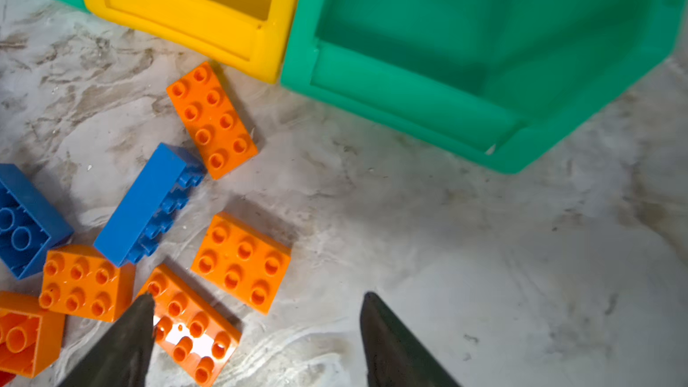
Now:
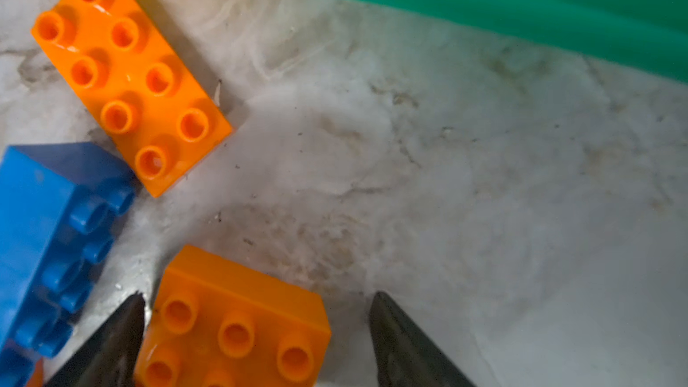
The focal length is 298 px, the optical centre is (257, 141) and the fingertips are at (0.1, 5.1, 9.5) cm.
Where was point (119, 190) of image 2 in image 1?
[198, 173]
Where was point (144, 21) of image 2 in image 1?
[221, 92]
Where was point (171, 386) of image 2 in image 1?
[209, 272]
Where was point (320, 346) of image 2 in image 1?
[286, 261]
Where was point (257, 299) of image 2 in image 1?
[258, 238]
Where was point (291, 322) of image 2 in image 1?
[272, 250]
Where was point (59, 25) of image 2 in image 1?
[182, 89]
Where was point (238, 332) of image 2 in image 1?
[245, 250]
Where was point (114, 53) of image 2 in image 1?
[205, 105]
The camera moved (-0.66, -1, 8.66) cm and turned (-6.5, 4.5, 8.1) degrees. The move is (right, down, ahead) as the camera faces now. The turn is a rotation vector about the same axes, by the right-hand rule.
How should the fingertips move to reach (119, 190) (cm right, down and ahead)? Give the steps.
In image 1: (198, 173)
Lens distortion: small
Without the rotation = (198, 173) rotated by (6.5, -4.5, -8.1) degrees = (177, 149)
Parallax in x = 177 - 119 = 58 px
Pixels from centre = 177 - 257 = -80 px
Depth = (focal length * move right - pixels from centre * move ahead) / parallax = (298 * (-0.66) - (-80) * 8.66) / 58 = (-196.68 - (-692.8)) / 58 = 496.12 / 58 = 8.6 cm
Right of the camera = (x - centre x) * depth / focal length = (119 - 257) * 8.6 / 298 = -4.0 cm
Down from the camera = (y - centre y) * depth / focal length = (190 - 141) * 8.6 / 298 = 1.4 cm
From the fingertips = (right, down, depth) - fingertips = (-4.0, 1.4, 8.6) - (0.1, 5.1, 9.5) = (-4.1, -3.7, -0.9) cm
Would the fingertips close on that exact spot? no
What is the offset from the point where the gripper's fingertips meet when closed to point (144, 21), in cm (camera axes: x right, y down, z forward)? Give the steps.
In image 1: (221, 92)
Lens distortion: small
Without the rotation = (221, 92) rotated by (6.5, -4.5, -8.1) degrees = (187, 63)
Parallax in x = 187 - 144 = 43 px
Pixels from centre = 187 - 257 = -70 px
Depth = (focal length * move right - pixels from centre * move ahead) / parallax = (298 * (-0.66) - (-70) * 8.66) / 43 = (-196.68 - (-606.2)) / 43 = 409.52 / 43 = 9.5 cm
Right of the camera ≈ -3.6 cm
Down from the camera ≈ -3.6 cm
From the fingertips = (right, down, depth) - fingertips = (-3.6, -3.6, 9.5) - (0.1, 5.1, 9.5) = (-3.7, -8.7, 0.0) cm
Would the fingertips close on that exact spot? no
